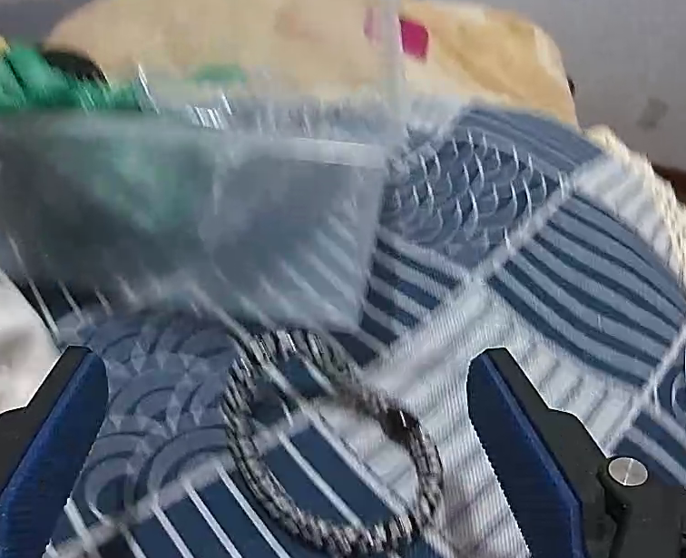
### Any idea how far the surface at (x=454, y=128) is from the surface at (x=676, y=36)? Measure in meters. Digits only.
1.608

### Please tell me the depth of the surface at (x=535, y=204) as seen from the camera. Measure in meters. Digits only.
0.220

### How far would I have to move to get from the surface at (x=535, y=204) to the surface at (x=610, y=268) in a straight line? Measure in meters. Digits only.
0.041

